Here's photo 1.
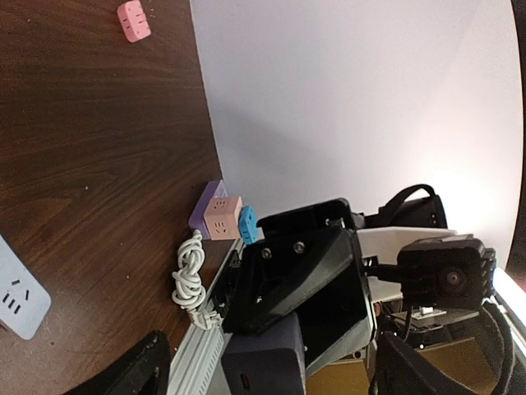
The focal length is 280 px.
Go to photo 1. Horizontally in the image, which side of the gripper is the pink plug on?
Left

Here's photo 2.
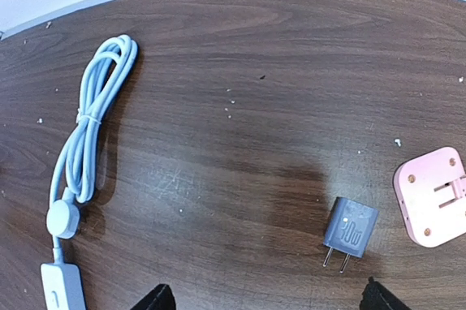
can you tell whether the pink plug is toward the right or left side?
Right

